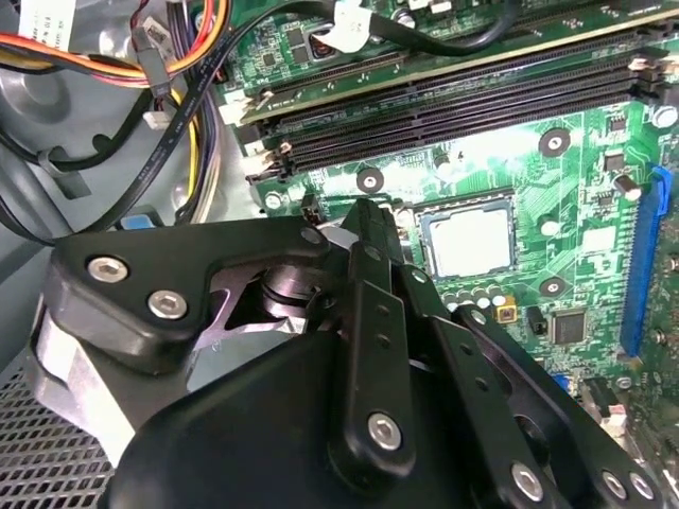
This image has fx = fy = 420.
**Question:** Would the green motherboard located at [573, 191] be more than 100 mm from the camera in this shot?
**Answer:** Yes

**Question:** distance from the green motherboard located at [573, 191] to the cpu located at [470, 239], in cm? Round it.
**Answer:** Straight line: 5 cm.

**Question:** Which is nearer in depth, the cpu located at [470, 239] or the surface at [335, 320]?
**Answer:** It looks like the surface at [335, 320] is nearer.

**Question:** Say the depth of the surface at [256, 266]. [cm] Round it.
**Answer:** Its depth is about 10 cm.

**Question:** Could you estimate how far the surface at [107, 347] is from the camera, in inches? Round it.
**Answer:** I'd say 3 in.

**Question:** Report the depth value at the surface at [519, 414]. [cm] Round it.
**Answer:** 10 cm, roughly.

